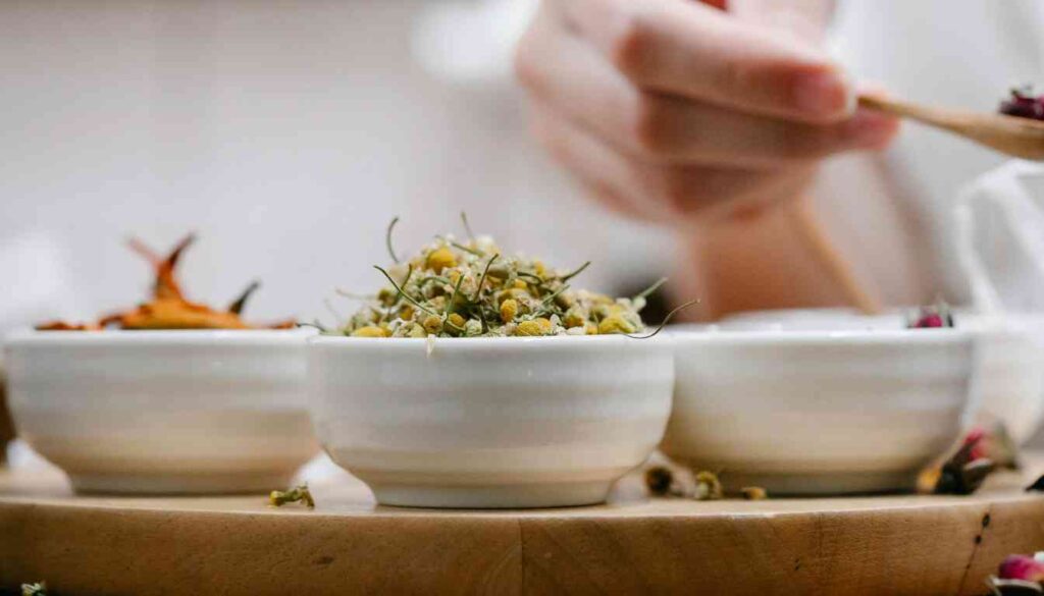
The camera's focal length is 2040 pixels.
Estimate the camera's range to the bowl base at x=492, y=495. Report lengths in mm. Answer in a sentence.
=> Along the camera's viewing axis, the bowl base at x=492, y=495 is 513 millimeters out.
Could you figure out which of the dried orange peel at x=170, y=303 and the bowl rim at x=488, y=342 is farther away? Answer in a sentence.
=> Seen from the camera, of the dried orange peel at x=170, y=303 and the bowl rim at x=488, y=342 the further one is the dried orange peel.
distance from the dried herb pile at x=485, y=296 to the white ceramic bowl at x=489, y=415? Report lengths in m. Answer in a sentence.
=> The actual distance between the dried herb pile at x=485, y=296 and the white ceramic bowl at x=489, y=415 is close to 0.046 meters.
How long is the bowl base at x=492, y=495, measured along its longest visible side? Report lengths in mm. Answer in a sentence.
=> Along its longest axis, the bowl base at x=492, y=495 measures 59 millimeters.
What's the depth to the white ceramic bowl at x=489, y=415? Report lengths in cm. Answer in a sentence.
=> The white ceramic bowl at x=489, y=415 appears at a camera distance of 50.2 centimeters.
